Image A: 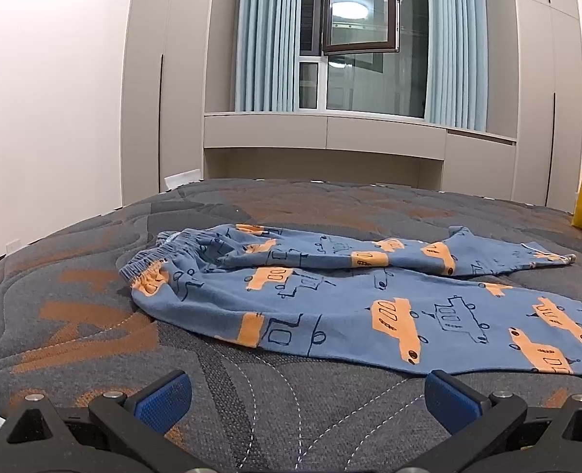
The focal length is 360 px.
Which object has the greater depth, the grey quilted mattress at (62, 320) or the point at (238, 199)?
the point at (238, 199)
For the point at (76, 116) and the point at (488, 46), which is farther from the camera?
the point at (488, 46)
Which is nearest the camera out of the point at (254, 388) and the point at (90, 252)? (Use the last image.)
the point at (254, 388)
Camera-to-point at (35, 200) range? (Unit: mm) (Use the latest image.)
roughly 1347 mm
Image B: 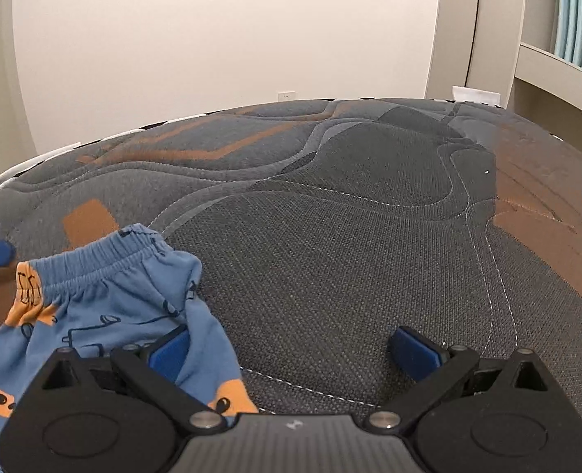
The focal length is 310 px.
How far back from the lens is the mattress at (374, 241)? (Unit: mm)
roughly 205 mm
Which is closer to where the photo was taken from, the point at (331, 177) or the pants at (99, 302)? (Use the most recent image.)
the pants at (99, 302)
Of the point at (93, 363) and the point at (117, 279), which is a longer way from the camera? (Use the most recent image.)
the point at (117, 279)
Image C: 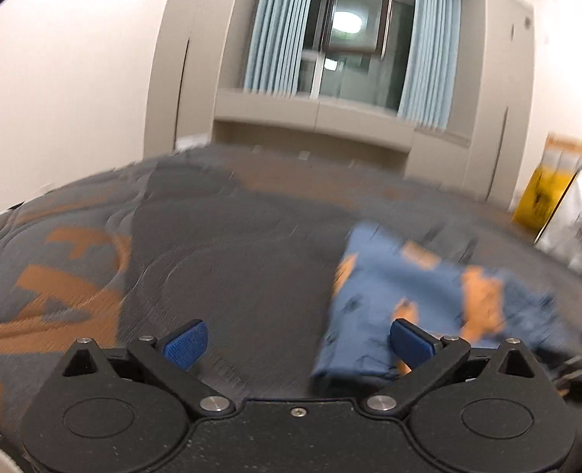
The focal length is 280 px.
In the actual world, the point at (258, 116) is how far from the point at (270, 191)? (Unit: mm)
roughly 1359 mm
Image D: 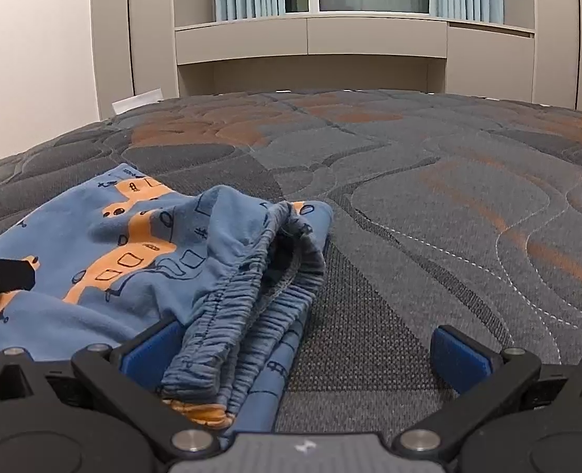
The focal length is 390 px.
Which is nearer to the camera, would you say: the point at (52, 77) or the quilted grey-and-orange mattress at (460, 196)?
the quilted grey-and-orange mattress at (460, 196)
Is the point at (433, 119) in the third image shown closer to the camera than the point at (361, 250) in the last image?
no
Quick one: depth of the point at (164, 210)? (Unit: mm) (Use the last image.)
roughly 213 mm
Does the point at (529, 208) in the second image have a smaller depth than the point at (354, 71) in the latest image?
yes
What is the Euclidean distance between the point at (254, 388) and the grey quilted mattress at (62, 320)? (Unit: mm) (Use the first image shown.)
roughly 188 mm
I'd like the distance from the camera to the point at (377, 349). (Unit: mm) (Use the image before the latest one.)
roughly 134 mm
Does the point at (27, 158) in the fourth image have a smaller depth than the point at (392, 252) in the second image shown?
no
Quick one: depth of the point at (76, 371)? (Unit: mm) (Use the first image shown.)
roughly 197 mm
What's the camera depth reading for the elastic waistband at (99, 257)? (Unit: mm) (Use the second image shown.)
roughly 142 mm
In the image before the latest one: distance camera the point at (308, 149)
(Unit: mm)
roughly 2005 mm
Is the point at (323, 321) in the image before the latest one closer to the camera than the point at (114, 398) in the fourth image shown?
no
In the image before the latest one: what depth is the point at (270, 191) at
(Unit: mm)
roughly 581 mm
